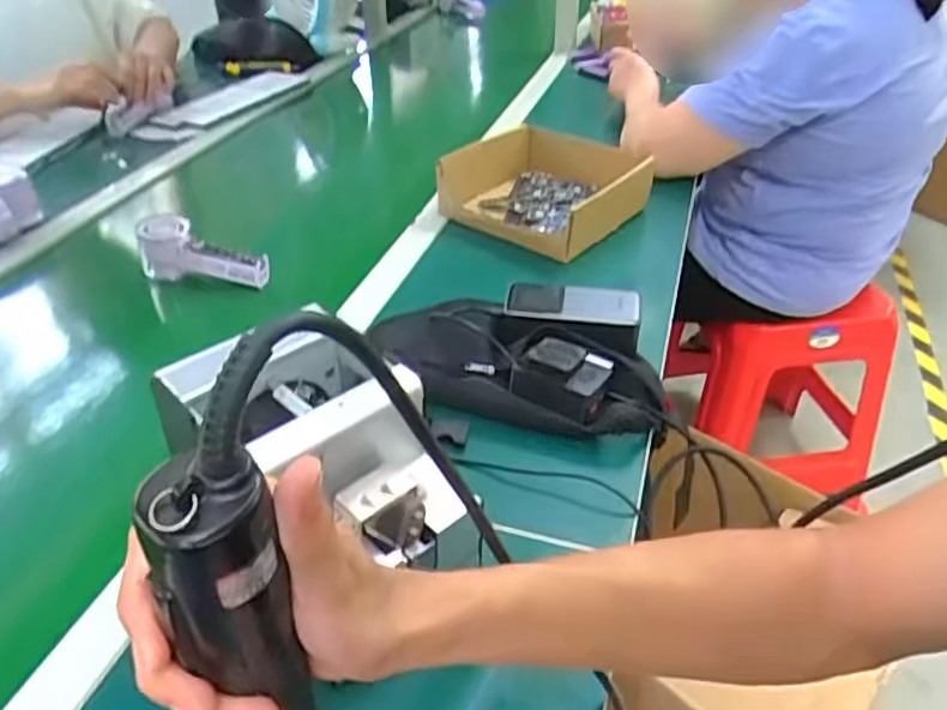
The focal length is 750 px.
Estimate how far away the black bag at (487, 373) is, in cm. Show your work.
Endpoints: (373, 345), (662, 388)
Actual span ≈ 27.0 cm
Apparent span = sqrt((662 - 373)^2 + (388 - 345)^2) = 292 px
Depth = focal length * actual span / apparent span = 750 * 27.0 / 292 = 69.3 cm
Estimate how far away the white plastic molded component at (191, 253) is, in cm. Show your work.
Endpoints: (137, 245), (268, 257)
Actual span ≈ 14.9 cm
Apparent span = sqrt((268 - 137)^2 + (257 - 245)^2) = 132 px
Depth = focal length * actual span / apparent span = 750 * 14.9 / 132 = 84.7 cm
